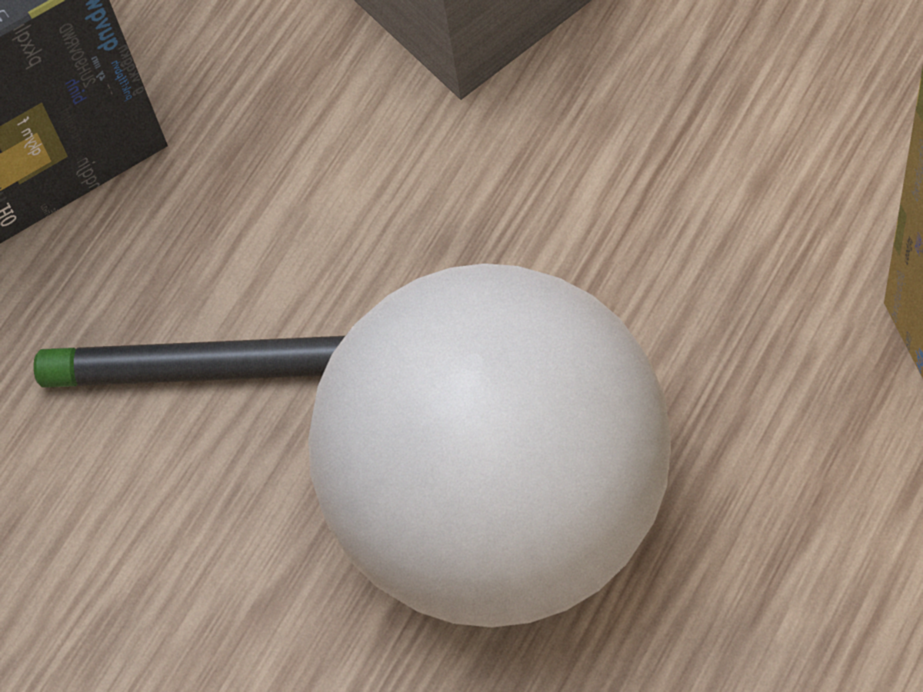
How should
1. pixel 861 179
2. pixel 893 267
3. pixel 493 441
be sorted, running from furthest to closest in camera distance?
1. pixel 861 179
2. pixel 893 267
3. pixel 493 441

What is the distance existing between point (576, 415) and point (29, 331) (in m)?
0.154

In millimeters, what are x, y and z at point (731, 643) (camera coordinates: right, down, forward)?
(55, 61, 437)

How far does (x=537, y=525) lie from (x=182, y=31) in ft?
0.625

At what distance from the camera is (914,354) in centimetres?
45.9

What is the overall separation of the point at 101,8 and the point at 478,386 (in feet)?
0.431

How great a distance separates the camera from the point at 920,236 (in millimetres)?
426

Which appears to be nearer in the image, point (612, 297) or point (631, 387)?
point (631, 387)

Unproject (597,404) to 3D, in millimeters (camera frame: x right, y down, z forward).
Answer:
(25, 11, 394)

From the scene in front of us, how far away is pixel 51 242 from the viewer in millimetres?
498

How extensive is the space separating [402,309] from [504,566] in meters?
0.053

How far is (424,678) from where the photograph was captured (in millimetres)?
440

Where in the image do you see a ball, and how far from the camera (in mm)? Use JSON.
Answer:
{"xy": [489, 445], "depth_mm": 387}

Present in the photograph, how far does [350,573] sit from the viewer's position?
452 millimetres

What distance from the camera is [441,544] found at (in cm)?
39.3

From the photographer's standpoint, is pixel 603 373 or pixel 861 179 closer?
pixel 603 373

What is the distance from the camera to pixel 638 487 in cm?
40.2

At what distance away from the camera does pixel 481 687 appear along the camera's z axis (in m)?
0.438
